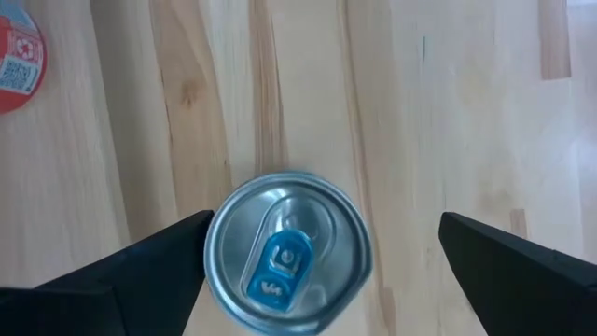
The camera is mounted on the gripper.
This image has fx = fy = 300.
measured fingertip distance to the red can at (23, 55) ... 17.6 centimetres.
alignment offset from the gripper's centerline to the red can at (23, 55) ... Left 15.2 centimetres and up 5.9 centimetres.
